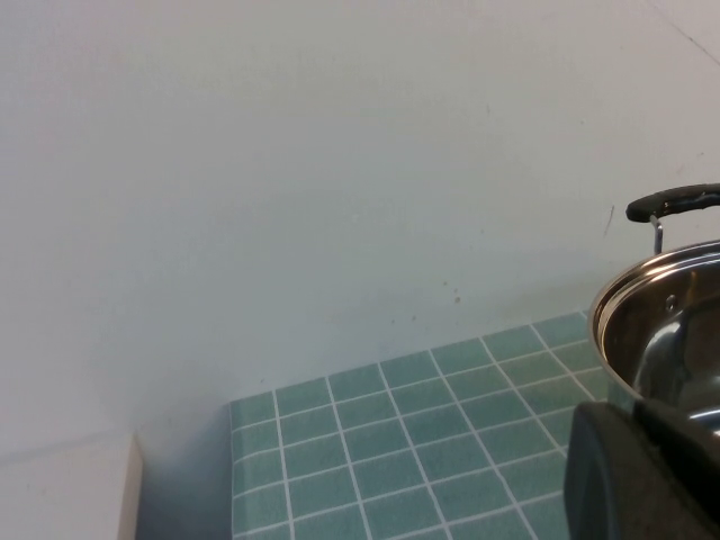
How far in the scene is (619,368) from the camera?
1.378 ft

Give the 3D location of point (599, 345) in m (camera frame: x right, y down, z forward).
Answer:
(0.140, 0.039, 0.392)

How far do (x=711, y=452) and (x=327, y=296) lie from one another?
0.519m

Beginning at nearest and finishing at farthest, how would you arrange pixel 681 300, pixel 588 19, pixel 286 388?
pixel 681 300 < pixel 588 19 < pixel 286 388

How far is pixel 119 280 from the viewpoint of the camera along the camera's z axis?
1.857ft

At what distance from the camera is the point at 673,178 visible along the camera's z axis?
0.608 meters

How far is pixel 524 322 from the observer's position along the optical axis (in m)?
0.653

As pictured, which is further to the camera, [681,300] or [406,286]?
[406,286]

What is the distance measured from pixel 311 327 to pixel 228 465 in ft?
0.554

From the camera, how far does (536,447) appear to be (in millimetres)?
513

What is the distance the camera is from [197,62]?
50.0 centimetres

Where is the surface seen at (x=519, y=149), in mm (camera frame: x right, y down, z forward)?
(137, -109, 574)

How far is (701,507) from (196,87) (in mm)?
486

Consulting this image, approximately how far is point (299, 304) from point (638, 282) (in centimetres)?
28.5

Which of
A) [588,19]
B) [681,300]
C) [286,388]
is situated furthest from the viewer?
[286,388]

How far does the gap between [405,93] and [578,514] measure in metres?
0.468

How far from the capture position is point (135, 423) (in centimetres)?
63.1

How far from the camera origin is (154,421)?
2.079 feet

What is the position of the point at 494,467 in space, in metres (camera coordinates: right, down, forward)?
(0.102, 0.139, 0.501)

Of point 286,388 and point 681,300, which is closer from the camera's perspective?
point 681,300

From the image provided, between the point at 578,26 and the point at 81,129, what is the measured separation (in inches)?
15.33

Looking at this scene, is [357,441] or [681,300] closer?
[681,300]

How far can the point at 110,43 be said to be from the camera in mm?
484
